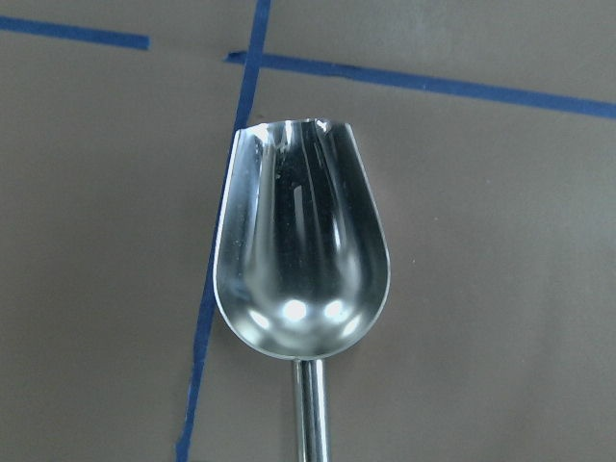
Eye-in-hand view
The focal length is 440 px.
**From the camera, how far is the spot at pixel (239,33)? Round it.**
The spot at pixel (239,33) sits about 0.30m away.

**Give me the depth of the spot at pixel (70,346). Round it.**
It's 0.29m away.

**If you stretched a string from the spot at pixel (309,255) straight to the spot at pixel (115,64), how long would it be? Round it.**
Around 0.19m, point to point.

**Checking: how far is the spot at pixel (203,345) from my camera right now? Round it.**
Around 0.29m.

**Could you estimate how far the spot at pixel (379,343) is from the camera? Round it.**
Approximately 0.28m.

